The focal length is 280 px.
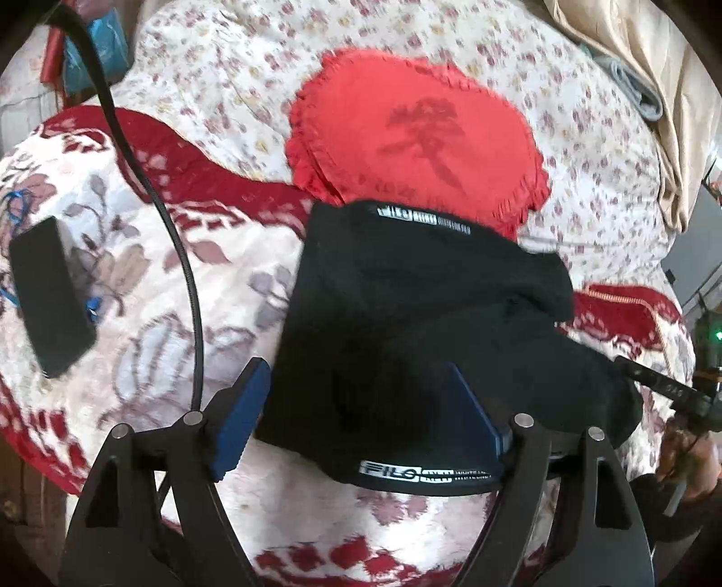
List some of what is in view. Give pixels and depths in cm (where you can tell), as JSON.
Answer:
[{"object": "red frilled cushion", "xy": [415, 136], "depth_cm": 31.6}, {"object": "black phone-like slab", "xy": [50, 294]}, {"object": "black pants", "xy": [406, 316], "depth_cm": 24.4}, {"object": "black cable", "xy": [181, 253]}, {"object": "flowered sheet", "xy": [226, 68]}]

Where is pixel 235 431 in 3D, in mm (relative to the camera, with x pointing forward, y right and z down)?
(75, -39, 43)

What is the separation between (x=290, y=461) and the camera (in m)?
0.168

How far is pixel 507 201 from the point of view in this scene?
0.360m

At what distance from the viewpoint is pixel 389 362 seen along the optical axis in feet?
0.697

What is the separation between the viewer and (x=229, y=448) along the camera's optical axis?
68 millimetres

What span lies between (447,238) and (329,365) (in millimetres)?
232

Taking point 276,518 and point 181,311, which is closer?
point 276,518

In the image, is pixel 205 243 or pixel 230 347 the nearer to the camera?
pixel 230 347

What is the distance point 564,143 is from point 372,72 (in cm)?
44.5

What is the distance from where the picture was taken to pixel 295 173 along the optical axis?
37.3cm

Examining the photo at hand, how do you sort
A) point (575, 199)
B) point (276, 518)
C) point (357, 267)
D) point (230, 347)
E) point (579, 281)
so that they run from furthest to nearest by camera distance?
point (579, 281) > point (575, 199) > point (357, 267) > point (230, 347) > point (276, 518)

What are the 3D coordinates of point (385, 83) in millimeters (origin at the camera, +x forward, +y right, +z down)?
(306, 38, -297)

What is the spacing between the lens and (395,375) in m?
0.208

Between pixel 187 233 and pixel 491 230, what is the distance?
40.6cm

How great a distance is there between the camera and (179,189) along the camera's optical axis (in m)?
0.316

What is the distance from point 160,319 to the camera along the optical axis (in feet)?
0.653

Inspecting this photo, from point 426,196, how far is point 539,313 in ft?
0.684
